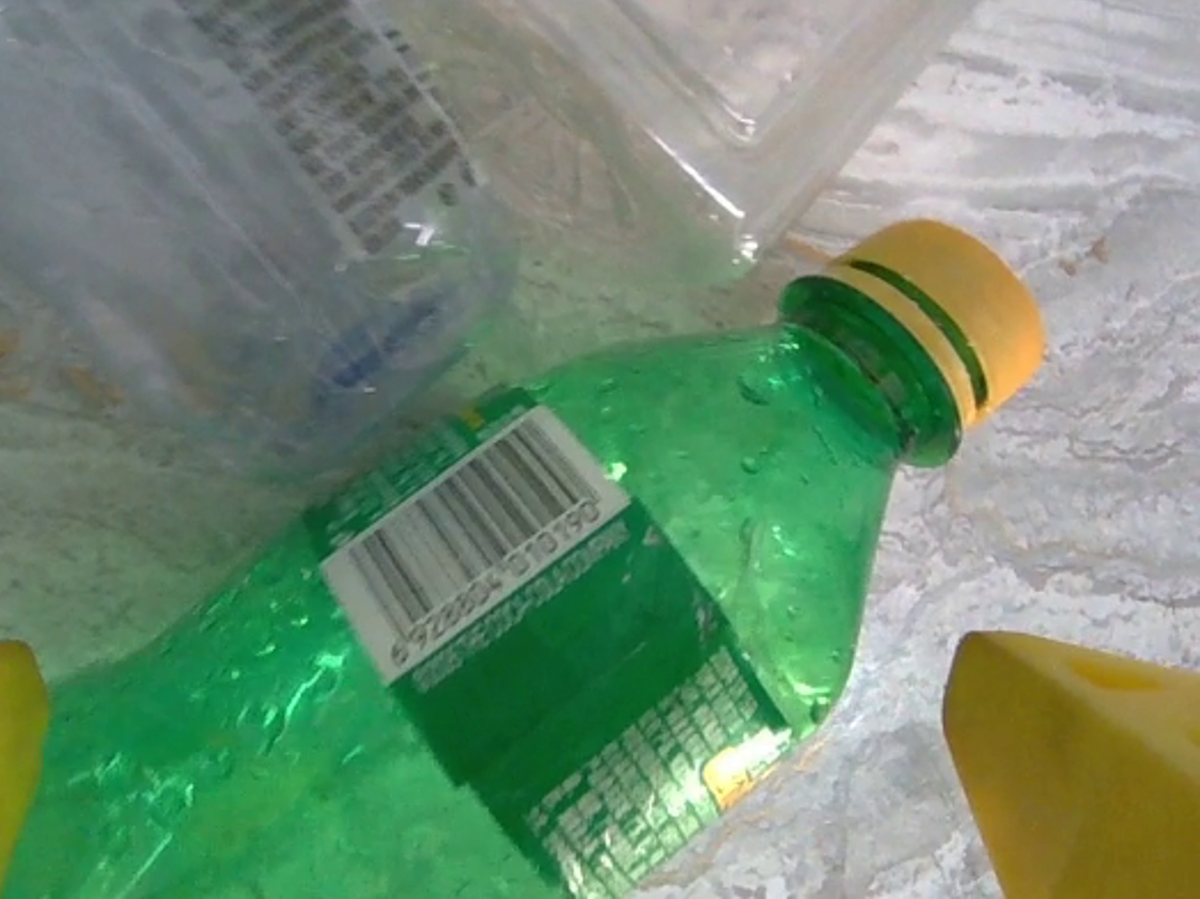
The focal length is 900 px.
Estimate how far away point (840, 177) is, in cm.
16.0
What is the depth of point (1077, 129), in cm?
17.1
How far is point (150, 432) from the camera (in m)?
0.14
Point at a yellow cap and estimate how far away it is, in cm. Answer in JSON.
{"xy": [941, 285], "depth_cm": 11.9}
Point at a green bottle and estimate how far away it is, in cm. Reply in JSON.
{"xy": [515, 663], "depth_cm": 9.6}
